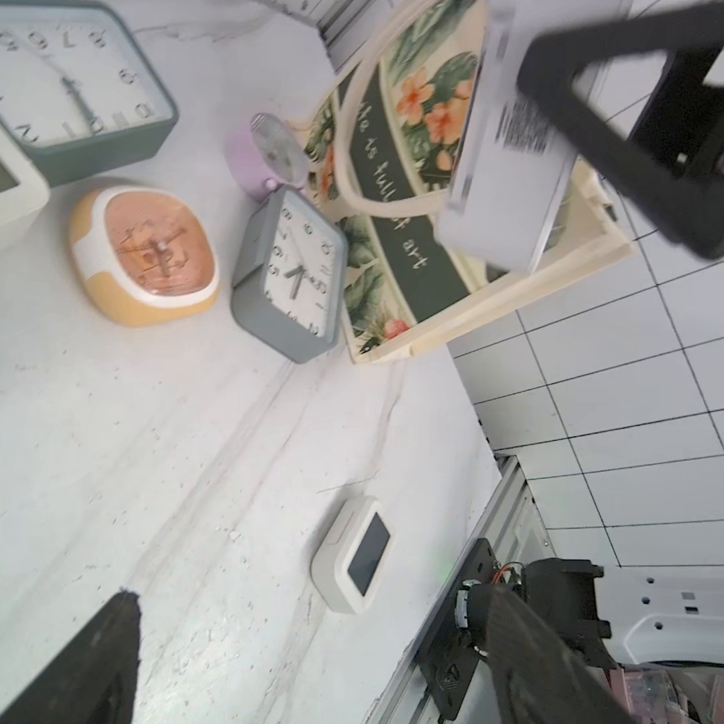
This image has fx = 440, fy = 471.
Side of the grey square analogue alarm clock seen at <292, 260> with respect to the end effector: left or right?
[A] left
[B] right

A

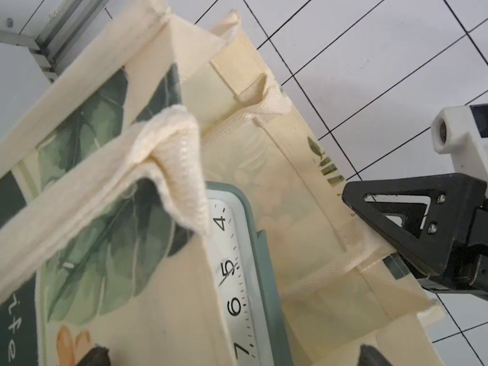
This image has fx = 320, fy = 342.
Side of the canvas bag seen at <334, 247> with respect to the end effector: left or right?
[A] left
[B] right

B

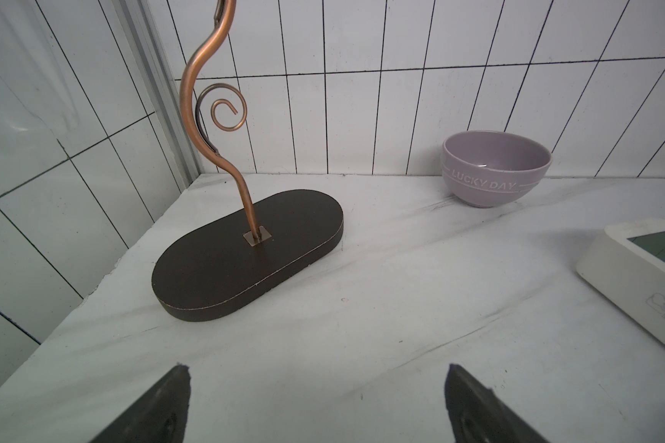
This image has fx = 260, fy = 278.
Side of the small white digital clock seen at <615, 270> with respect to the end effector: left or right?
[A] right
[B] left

A

